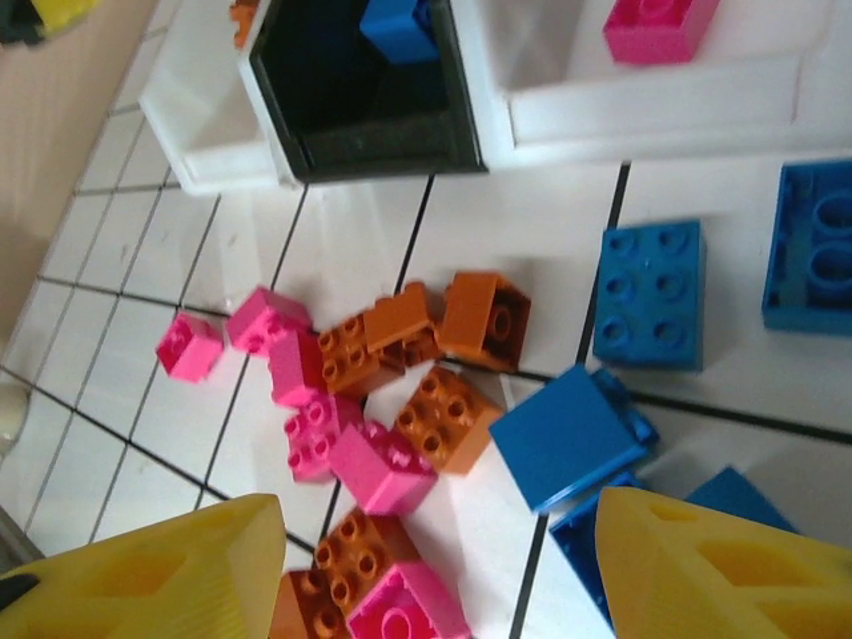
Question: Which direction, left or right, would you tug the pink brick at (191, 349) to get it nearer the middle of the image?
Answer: Right

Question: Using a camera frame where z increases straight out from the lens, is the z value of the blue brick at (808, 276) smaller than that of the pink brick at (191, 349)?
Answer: Yes

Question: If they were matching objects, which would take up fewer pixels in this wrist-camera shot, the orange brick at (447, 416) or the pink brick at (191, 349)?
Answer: The pink brick

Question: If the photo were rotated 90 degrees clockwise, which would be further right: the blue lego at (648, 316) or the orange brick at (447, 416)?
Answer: The blue lego

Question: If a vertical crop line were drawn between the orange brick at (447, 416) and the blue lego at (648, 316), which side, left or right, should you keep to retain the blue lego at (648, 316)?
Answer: Right

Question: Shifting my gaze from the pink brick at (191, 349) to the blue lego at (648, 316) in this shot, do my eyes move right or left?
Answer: Right

